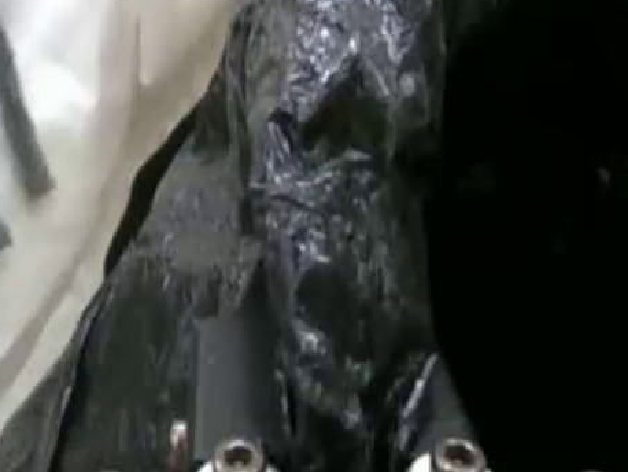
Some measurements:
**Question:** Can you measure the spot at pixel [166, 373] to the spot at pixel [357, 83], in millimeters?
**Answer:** Roughly 49mm.

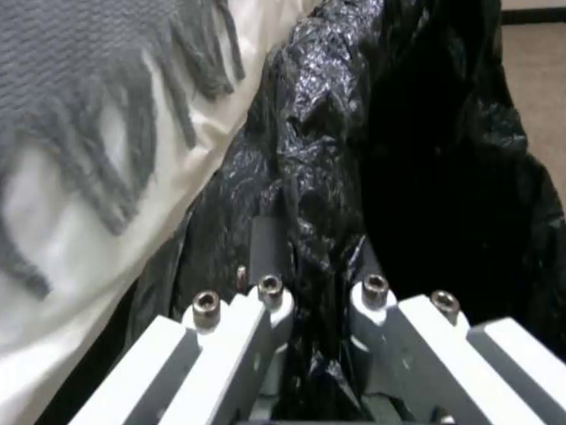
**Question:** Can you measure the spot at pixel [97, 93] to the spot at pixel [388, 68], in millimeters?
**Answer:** Roughly 231mm.

